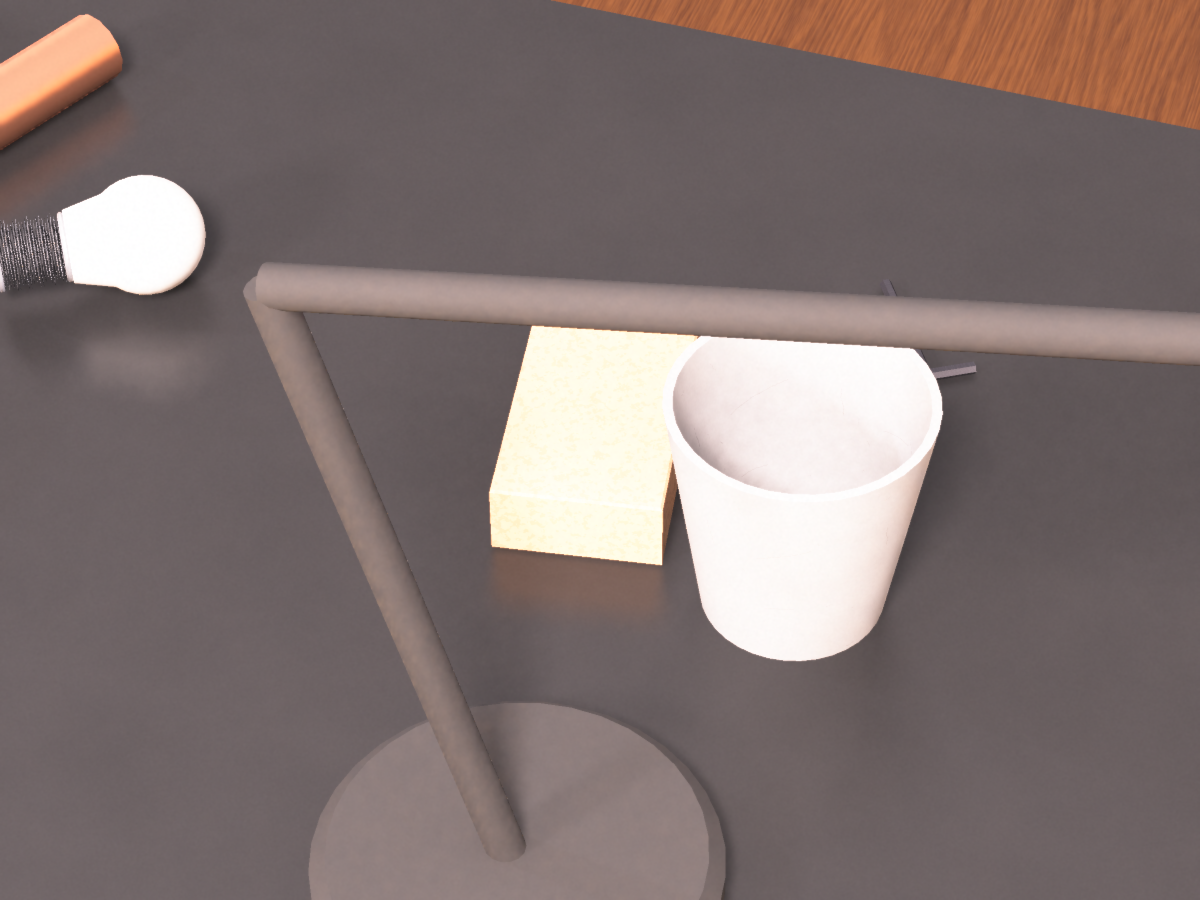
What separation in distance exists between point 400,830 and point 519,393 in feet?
0.590

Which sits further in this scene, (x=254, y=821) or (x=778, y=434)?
(x=778, y=434)

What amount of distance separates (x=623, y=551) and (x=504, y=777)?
0.111 meters

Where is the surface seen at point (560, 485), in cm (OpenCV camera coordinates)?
(-1.3, 1.1, 100.1)

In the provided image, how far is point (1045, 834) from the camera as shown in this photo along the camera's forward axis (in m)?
0.932

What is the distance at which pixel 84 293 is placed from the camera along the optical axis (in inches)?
43.64

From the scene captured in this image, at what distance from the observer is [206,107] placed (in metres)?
1.184

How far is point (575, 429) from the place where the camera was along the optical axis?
101.9 cm

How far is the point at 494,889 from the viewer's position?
896mm

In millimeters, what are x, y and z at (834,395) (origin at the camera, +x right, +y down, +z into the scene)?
(74, -17, 986)

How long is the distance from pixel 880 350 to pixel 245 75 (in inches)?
13.42

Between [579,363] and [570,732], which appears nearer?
[570,732]

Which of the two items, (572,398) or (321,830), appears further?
(572,398)

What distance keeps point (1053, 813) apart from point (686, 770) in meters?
0.112

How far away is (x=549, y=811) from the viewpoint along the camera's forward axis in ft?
3.006

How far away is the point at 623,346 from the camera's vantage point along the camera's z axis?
104.7cm

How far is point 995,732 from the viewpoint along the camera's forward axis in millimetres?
960

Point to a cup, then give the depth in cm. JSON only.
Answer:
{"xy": [801, 444], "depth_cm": 100.0}
